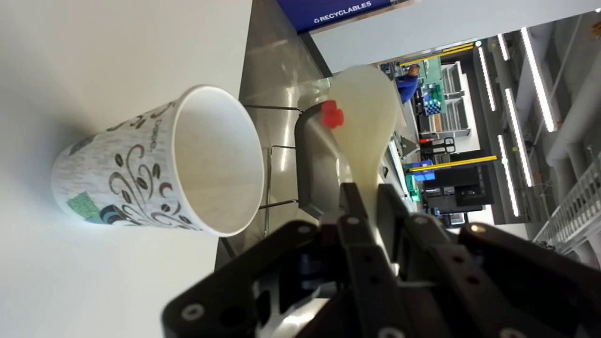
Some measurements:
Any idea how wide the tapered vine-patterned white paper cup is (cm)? Maybe 7.0 cm.
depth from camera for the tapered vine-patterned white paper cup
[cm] Depth: 17.4 cm.
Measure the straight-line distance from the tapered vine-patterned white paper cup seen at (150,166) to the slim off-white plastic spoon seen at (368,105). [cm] Approximately 11.6 cm.
